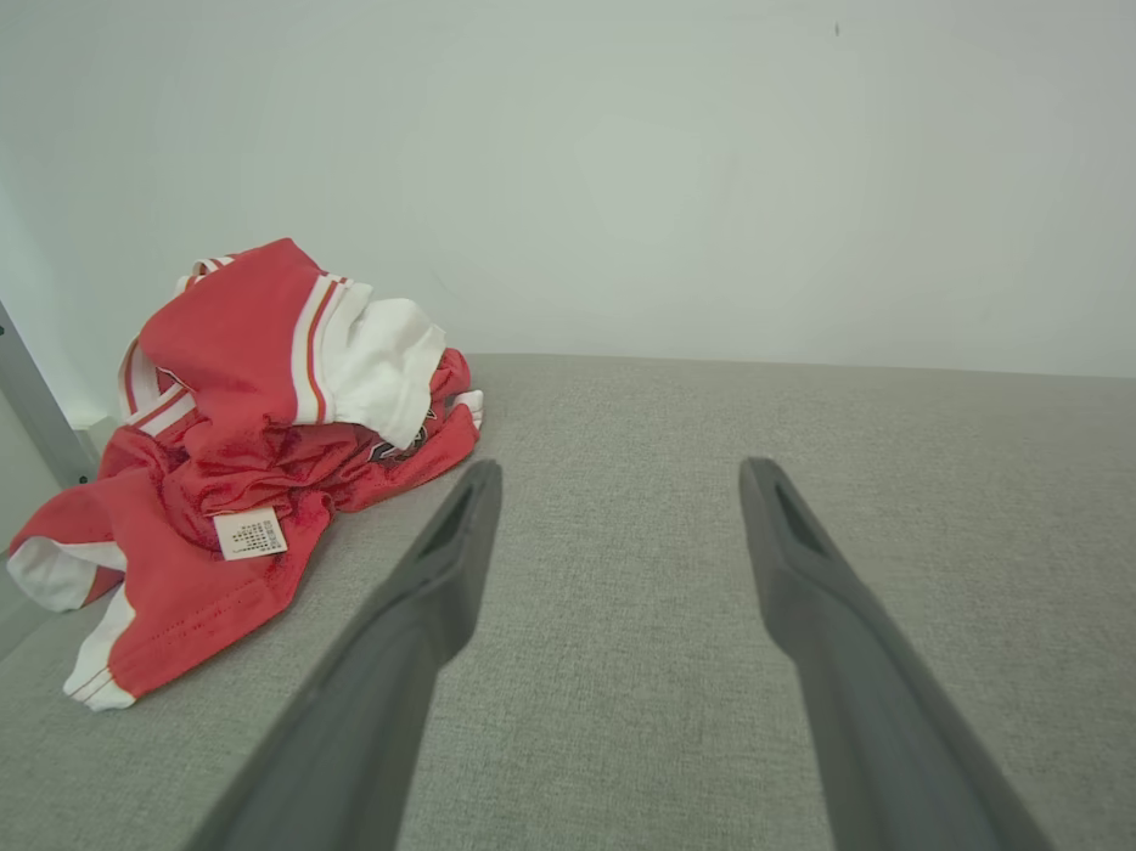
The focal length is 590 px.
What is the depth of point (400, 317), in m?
0.370
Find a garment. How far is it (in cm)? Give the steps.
Position in the image: (302, 403)
Edges: (42, 603), (404, 299)
Apparent size = √((404 - 42)² + (603 - 299)²) = 473 px
Physical size ≈ 25.5 cm
Depth = focal length · physical size / apparent size = 590 · 25.5 / 473 = 31.8 cm
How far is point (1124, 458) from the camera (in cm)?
31.7
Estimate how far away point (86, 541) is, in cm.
27.1
